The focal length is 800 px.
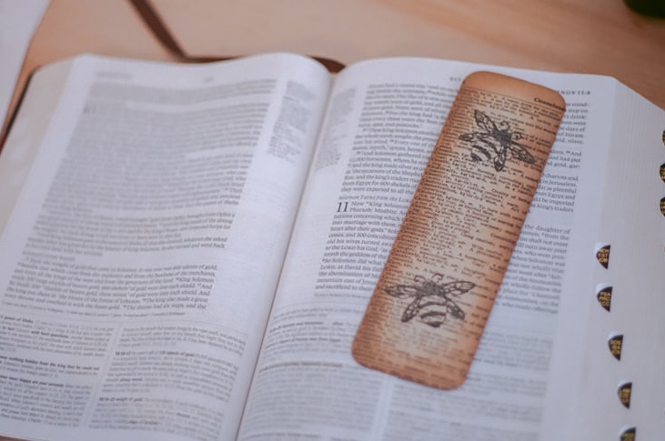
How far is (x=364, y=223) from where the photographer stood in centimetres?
55

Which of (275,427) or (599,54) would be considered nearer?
(275,427)

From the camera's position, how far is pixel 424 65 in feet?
1.97

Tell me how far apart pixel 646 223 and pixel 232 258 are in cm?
28

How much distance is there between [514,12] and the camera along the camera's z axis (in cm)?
68

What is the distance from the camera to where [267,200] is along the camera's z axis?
582 millimetres

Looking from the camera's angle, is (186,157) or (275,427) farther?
(186,157)

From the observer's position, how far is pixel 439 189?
1.79 ft

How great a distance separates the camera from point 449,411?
48cm

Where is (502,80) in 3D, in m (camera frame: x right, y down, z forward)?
(0.12, -0.10, 0.59)

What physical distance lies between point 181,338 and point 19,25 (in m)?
0.38

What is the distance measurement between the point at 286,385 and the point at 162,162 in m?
0.22

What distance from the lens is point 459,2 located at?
69 centimetres

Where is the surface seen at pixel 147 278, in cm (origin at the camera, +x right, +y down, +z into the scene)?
(-13, 4, 57)

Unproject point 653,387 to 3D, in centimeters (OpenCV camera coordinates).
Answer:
(20, 10, 50)

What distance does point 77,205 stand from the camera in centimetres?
61

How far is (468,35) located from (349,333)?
30 cm

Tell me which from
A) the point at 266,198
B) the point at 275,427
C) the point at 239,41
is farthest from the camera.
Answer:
the point at 239,41

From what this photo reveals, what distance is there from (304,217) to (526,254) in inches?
6.1

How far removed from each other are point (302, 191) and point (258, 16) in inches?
7.9

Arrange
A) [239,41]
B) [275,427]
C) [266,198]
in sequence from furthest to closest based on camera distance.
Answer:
1. [239,41]
2. [266,198]
3. [275,427]

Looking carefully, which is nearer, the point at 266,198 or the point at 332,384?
the point at 332,384

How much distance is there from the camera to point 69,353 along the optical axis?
547 mm
